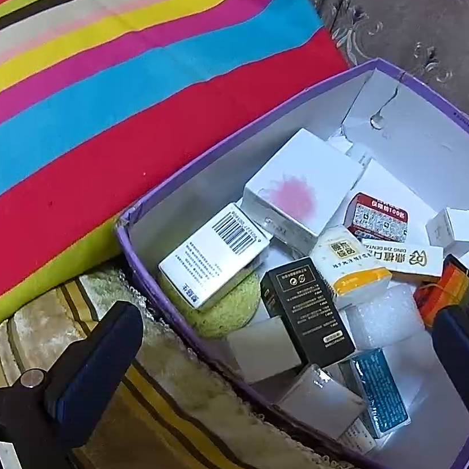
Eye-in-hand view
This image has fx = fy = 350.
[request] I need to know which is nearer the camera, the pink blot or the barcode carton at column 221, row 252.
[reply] the barcode carton
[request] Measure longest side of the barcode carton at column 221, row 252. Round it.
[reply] approximately 3 inches
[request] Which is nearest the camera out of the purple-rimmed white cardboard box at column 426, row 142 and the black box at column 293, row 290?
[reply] the black box
